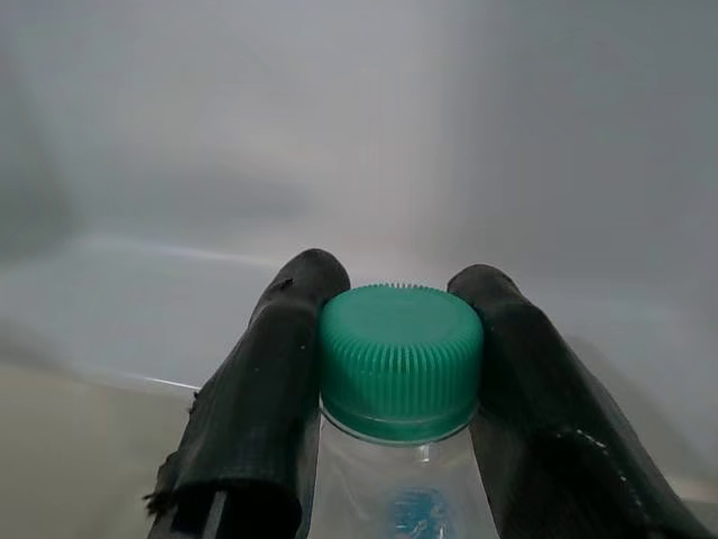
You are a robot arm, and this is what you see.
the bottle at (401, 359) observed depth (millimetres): 70
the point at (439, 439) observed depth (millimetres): 76
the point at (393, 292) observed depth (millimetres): 89
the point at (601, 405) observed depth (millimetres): 60
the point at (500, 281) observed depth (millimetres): 91
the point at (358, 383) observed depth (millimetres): 72
